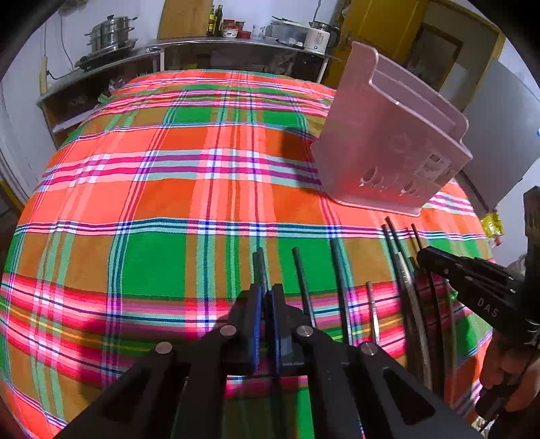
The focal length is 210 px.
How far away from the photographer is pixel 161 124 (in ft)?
0.623

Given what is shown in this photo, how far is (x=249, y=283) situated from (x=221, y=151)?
0.126m

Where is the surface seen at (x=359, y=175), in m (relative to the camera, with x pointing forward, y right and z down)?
(0.162, 0.080, -0.053)

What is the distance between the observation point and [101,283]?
0.103 m

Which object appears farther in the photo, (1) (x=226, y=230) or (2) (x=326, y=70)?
(2) (x=326, y=70)

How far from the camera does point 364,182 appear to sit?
0.557 feet

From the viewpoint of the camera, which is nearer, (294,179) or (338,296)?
(338,296)

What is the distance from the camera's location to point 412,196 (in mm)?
184

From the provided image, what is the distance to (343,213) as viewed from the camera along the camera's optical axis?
0.178 meters

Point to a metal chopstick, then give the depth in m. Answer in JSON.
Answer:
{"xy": [371, 304], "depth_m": 0.138}

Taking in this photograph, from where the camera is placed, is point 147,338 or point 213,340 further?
point 147,338

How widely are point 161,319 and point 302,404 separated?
0.331ft

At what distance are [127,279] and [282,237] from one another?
0.373 ft

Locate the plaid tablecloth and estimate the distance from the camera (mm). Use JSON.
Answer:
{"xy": [161, 257], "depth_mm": 123}

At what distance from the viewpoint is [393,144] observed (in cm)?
12.8

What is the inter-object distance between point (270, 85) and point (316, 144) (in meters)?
0.241

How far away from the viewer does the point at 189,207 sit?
14.5 cm

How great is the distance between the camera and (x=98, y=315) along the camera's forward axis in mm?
94

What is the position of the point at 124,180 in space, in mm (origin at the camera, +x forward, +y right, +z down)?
(144, -124, -48)
